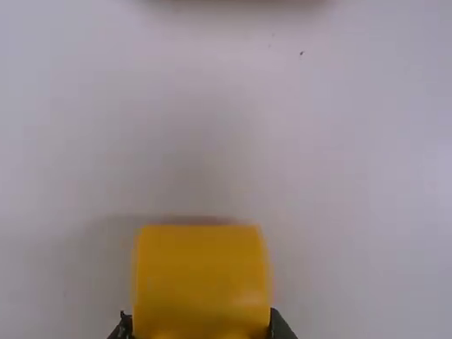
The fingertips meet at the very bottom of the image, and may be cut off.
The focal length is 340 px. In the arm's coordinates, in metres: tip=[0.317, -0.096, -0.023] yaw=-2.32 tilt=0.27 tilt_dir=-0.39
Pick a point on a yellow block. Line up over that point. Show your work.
Yellow block: pixel (201, 272)
Going straight down, the gripper lands at: (184, 333)
Gap right in the image ≈ 0.006 m
Gap up in the image ≈ 0.023 m
Image right, in the arm's axes = (cos(yaw), sin(yaw)) = (cos(-2.32), sin(-2.32)) = (-0.681, -0.732)
Image up, in the arm's axes = (-sin(yaw), cos(yaw)) = (0.732, -0.681)
Move = gap right × image right + gap up × image up = 0.006 × (-0.681, -0.732) + 0.023 × (0.732, -0.681) = (0.013, -0.020) m
New position = tip + move = (0.317, -0.096) + (0.013, -0.020) = (0.330, -0.116) m
Length of the move = √(0.013² + (-0.020)²) = 0.024 m
Lined up before the move (within 0.02 m)? 0.024 ≥ 0.02, so no
